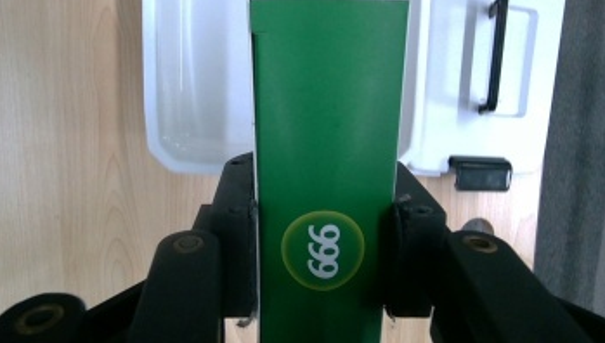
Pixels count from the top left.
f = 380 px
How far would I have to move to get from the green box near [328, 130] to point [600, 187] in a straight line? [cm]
152.8
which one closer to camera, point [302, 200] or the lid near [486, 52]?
point [302, 200]
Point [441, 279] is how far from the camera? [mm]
76
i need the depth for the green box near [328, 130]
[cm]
7.7
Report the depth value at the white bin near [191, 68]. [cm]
33.0
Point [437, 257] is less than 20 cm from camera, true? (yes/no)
Yes.
